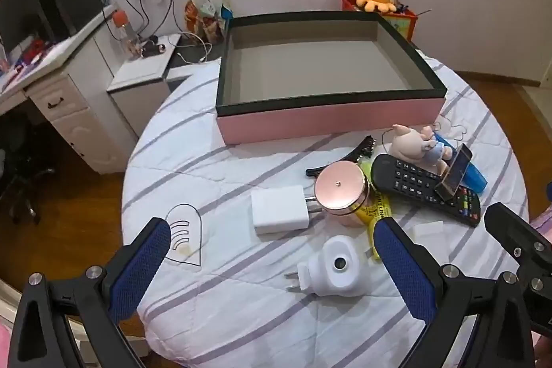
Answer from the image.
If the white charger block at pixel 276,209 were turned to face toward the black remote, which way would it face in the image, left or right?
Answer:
right
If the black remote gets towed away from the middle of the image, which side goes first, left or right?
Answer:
right
